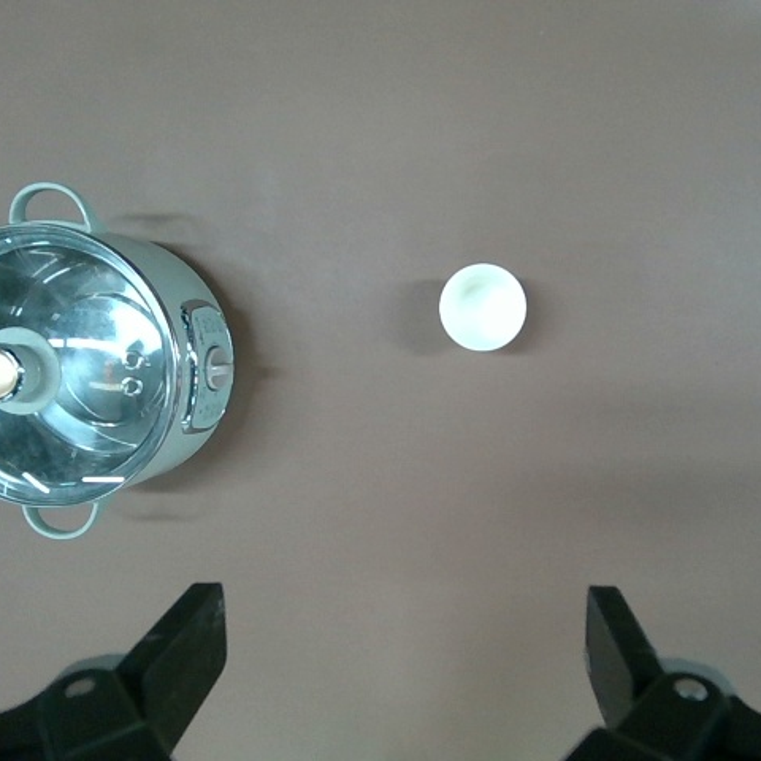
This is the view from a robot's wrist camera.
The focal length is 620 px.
Next target the white cup: what gripper-frame move gets the fingertips there? Use a full sentence.

The hand-frame displacement from the fingertips to the white cup is 44 millimetres to the right, 104 millimetres up and 393 millimetres forward.

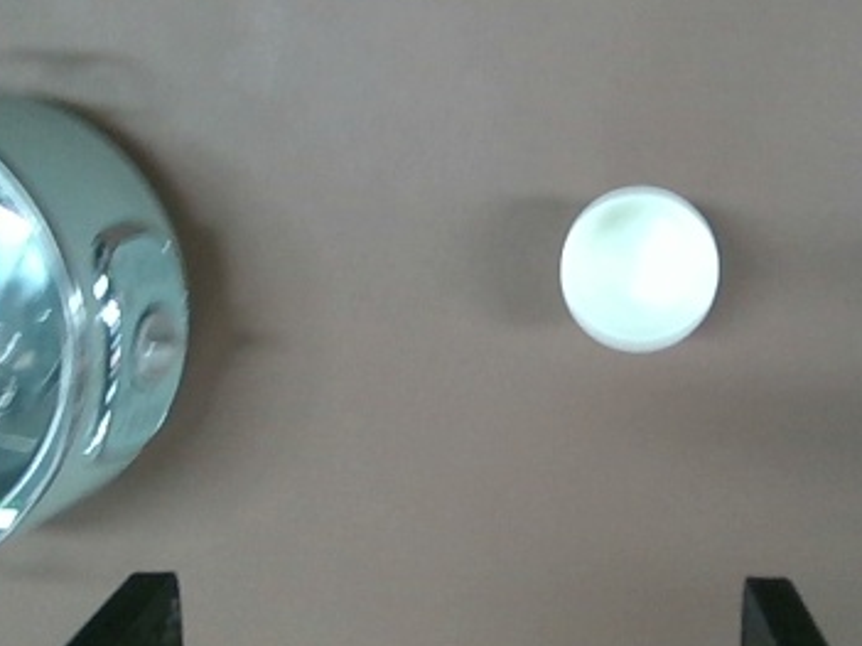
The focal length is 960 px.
Next target the white cup: what gripper-frame move gets the fingertips there? Use a full sentence.

The hand-frame displacement from the fingertips to the white cup is 69 millimetres to the right, 40 millimetres up and 305 millimetres forward.

